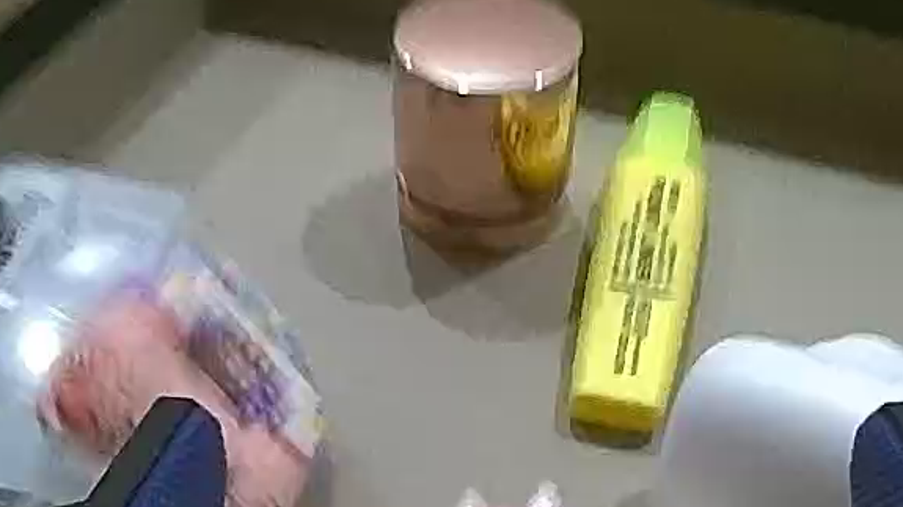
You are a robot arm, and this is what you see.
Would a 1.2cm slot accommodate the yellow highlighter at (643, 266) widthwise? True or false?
false
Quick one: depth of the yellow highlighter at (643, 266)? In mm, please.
225mm
